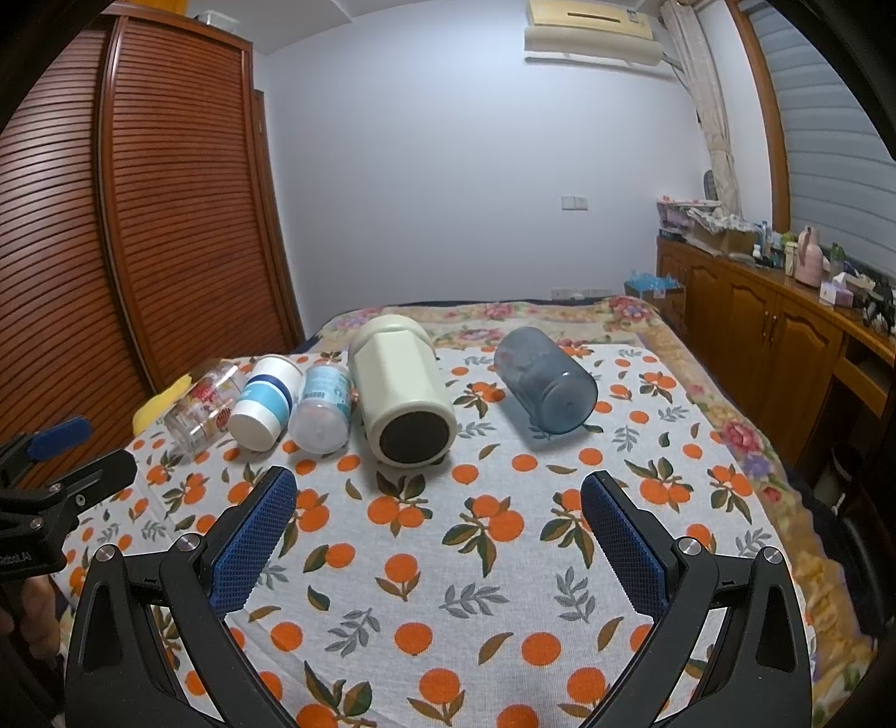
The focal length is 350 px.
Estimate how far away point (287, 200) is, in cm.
204.1
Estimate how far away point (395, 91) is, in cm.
162.8
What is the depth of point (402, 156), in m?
1.849
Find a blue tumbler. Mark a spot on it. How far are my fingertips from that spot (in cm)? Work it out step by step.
Where the fingertips would meet: pixel (441, 466), depth ≈ 12.9 cm
Blue tumbler: pixel (558, 395), depth ≈ 26.8 cm
Forward = object depth - fingertip depth = 26.8 - 12.9 = 13.9 cm
Right of the fingertips ≈ 9.6 cm
Down from the fingertips ≈ -1.7 cm
Total distance = √(forward² + right² + down²) = √(13.9² + 9.6² + (-1.7)²) = 17.0 cm
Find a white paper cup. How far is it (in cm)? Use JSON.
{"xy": [262, 410], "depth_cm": 29.3}
